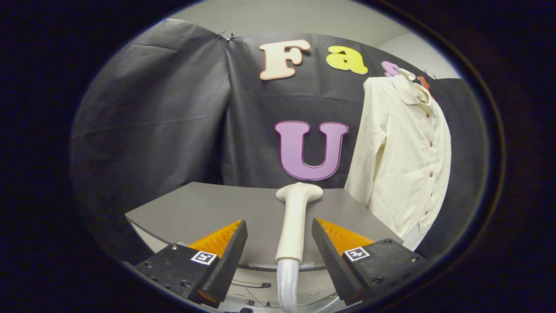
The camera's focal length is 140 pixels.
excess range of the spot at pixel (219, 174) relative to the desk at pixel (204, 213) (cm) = 34
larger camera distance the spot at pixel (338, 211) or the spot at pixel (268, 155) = spot at pixel (268, 155)
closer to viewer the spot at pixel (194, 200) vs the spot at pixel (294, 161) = spot at pixel (194, 200)
